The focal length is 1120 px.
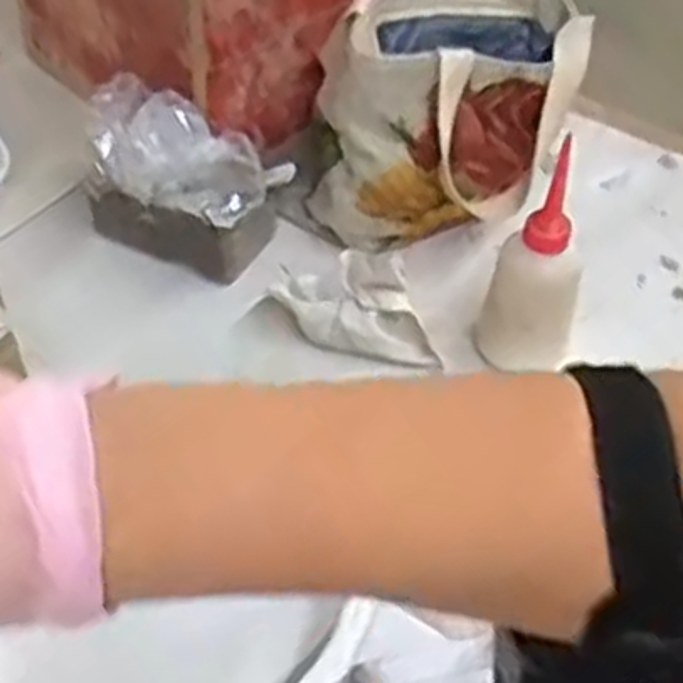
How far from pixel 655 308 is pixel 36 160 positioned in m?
0.487

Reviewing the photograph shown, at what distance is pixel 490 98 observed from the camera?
0.793 m

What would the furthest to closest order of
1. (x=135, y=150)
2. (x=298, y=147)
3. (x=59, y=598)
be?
1. (x=298, y=147)
2. (x=135, y=150)
3. (x=59, y=598)

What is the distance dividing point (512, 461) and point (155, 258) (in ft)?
1.940

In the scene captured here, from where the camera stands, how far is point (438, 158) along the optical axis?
2.614ft

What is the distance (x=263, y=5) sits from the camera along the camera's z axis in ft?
2.622

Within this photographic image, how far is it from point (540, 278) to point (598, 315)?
0.154 metres

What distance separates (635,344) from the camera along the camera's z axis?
0.832m

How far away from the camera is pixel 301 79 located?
2.891 feet

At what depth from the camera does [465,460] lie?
0.283m

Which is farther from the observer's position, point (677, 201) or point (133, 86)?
point (677, 201)

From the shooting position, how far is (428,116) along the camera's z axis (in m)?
0.777

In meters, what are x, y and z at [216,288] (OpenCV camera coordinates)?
(-0.091, -0.038, 0.820)

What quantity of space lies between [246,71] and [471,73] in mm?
167

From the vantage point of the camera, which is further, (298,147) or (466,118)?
(298,147)

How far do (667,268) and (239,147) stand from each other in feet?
1.107

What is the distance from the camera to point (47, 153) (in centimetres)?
88.2

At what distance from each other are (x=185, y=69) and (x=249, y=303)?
0.178 metres

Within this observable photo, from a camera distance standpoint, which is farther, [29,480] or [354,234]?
[354,234]

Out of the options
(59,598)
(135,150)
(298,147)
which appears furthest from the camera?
(298,147)

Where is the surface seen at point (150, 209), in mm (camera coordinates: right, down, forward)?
(-135, -93, 803)

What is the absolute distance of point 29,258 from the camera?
0.829 meters

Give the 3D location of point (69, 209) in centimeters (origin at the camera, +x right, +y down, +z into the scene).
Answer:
(-20.4, -9.9, 85.5)
